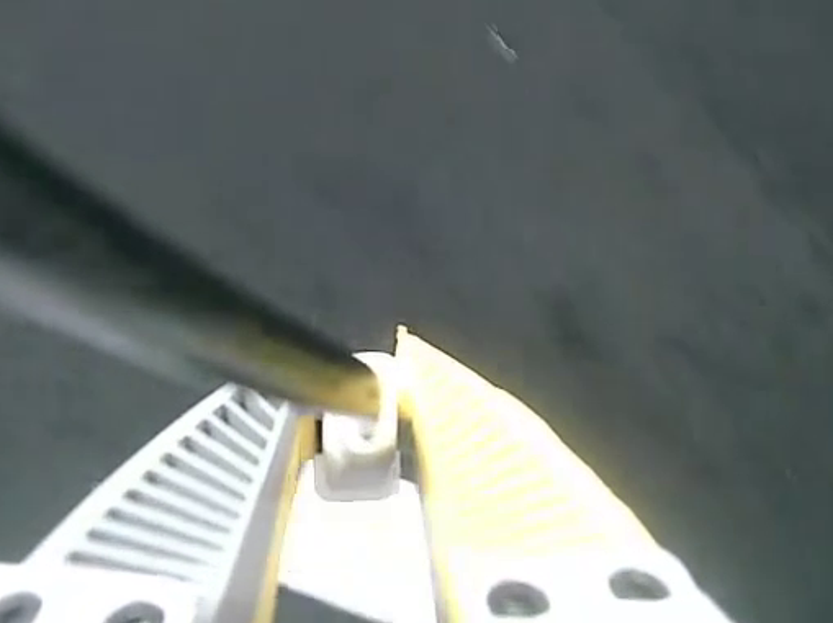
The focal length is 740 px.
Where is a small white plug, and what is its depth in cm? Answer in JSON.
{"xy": [355, 453], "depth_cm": 11.1}
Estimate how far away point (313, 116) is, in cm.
26.9
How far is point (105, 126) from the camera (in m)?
0.270
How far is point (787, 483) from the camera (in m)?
0.195
